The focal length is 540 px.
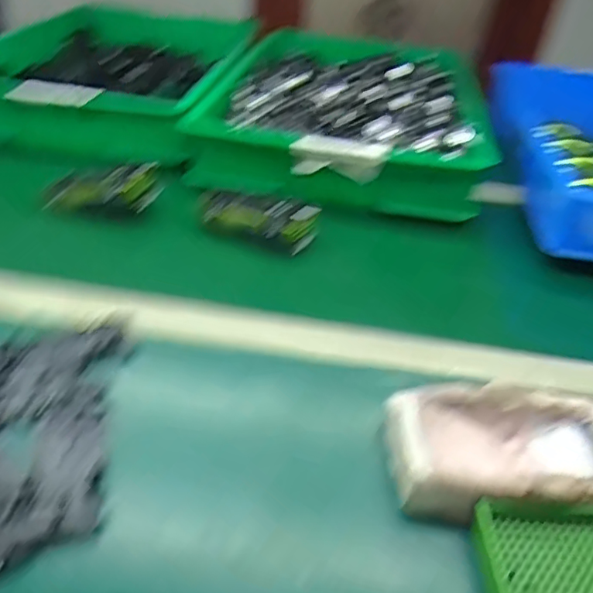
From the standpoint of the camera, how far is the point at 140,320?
477 mm

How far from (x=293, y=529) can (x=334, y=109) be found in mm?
690

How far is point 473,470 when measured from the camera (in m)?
0.345

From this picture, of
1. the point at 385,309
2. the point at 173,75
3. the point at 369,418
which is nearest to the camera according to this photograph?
the point at 385,309

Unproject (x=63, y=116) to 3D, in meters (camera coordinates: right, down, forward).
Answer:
(-0.302, -0.233, 0.700)

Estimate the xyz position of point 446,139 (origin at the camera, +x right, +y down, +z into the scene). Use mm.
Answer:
(203, -213, 733)

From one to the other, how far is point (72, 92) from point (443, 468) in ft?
2.062

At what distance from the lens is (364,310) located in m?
0.747

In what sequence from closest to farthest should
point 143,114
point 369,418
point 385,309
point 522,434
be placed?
point 522,434 → point 143,114 → point 385,309 → point 369,418

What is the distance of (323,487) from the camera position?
2.965 ft

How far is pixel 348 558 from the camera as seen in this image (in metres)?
0.916

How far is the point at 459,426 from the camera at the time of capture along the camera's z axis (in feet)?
1.253

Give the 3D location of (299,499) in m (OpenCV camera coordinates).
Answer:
(0.005, 0.344, 0.914)

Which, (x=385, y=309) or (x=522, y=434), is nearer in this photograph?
(x=522, y=434)

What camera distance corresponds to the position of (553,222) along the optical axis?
2.325 ft

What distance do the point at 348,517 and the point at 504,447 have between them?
1.945 ft

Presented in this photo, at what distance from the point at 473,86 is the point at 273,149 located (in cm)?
60.2

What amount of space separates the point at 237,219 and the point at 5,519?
36.7 cm

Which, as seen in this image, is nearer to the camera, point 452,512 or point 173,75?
point 452,512

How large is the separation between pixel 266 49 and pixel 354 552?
35.58 inches

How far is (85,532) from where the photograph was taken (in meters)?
0.322

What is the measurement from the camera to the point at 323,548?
3.014 feet

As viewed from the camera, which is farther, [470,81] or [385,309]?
[470,81]
